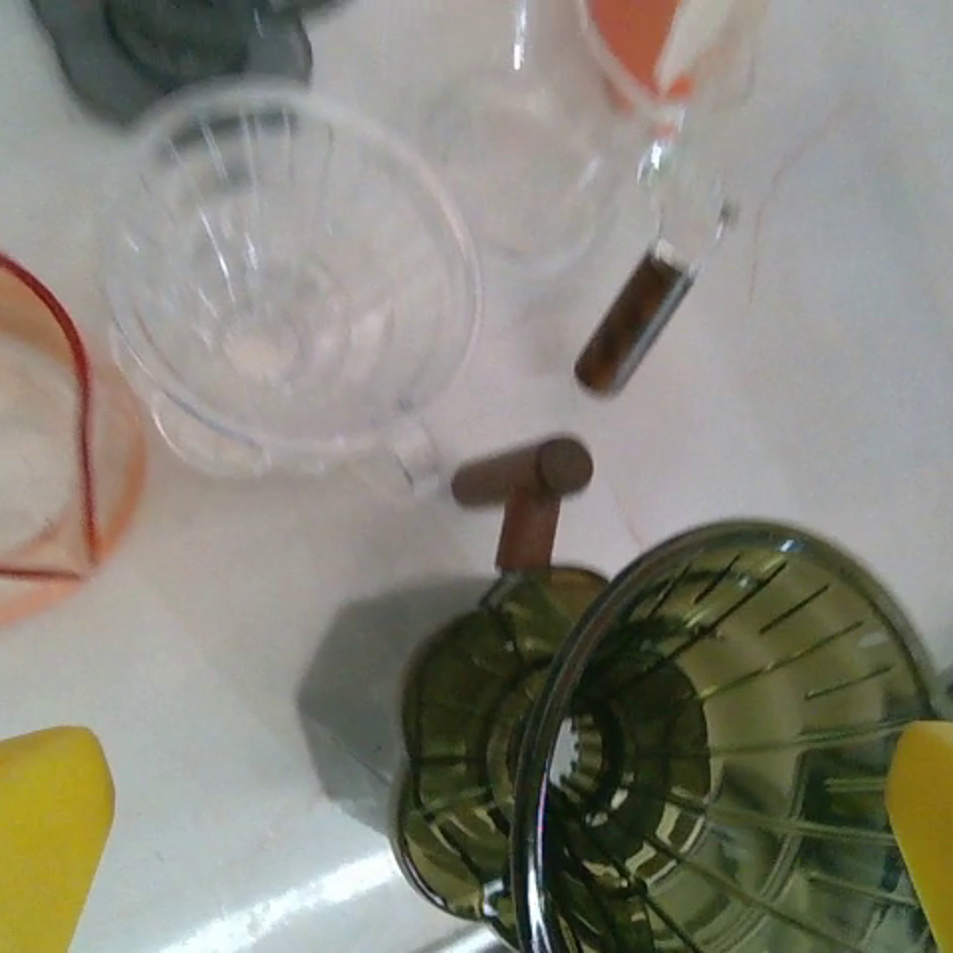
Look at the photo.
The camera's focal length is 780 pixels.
**For the brown handle seen at <525, 487>, what's the left/right correction for the gripper?**
0.9 cm right.

**Work out how far the gripper fingertips are from the green dripper seen at <725, 735>.**
About 12.4 cm.

**How far past the fingertips, in the pointing direction, is the brown handle seen at <525, 487>?**
About 14.1 cm.

